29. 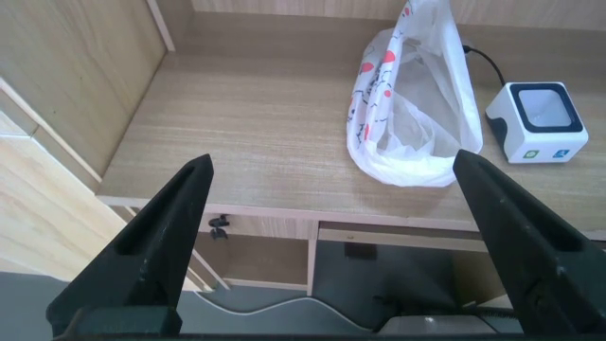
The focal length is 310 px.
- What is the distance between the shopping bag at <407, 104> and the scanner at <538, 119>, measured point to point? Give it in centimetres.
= 18.3
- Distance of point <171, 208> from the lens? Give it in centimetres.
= 9.5
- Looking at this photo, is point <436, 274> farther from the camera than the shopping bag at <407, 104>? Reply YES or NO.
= YES
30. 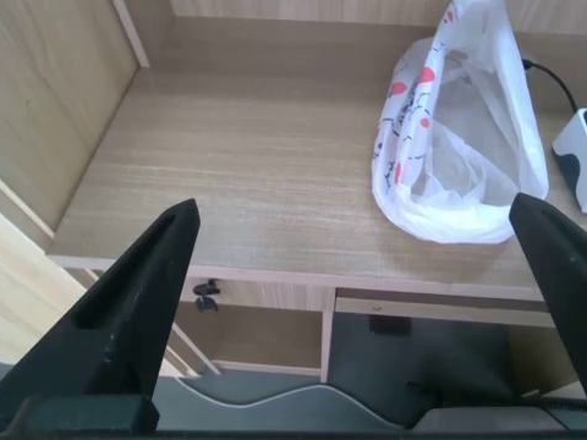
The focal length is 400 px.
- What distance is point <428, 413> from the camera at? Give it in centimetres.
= 98.1
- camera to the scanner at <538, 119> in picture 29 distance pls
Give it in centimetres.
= 44.6
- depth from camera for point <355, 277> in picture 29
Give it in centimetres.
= 108.2
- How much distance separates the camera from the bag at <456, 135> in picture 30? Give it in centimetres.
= 51.7
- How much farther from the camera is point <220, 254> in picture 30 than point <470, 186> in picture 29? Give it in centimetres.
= 32.4
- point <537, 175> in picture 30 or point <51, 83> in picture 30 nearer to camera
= point <537, 175> in picture 30
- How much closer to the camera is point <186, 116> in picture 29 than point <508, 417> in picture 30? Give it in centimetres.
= 45.0
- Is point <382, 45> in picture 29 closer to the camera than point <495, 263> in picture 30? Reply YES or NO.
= NO
